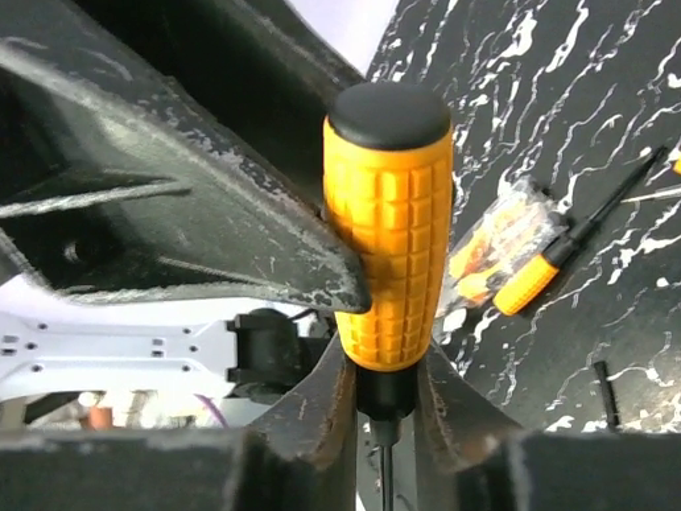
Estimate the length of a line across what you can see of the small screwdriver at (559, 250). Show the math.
Real size ≈ 15.9 cm
Endpoints: (500, 310), (663, 147)
Size in the image = √((663 - 500)² + (310 - 147)²) = 231 px
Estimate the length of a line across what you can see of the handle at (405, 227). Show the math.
Real size ≈ 2.0 cm
Endpoints: (334, 227), (449, 227)
Size in the image = 449 - 334 = 115 px
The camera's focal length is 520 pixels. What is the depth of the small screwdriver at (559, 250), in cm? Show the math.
Distance from the camera = focal length × real size / size in the image = 520 × 15.9 / 231 = 35.8 cm
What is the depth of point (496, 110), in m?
0.465
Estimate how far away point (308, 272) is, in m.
0.086
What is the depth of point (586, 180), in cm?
38.0
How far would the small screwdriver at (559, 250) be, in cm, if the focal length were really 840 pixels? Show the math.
Distance from the camera = focal length × real size / size in the image = 840 × 15.9 / 231 = 57.8 cm
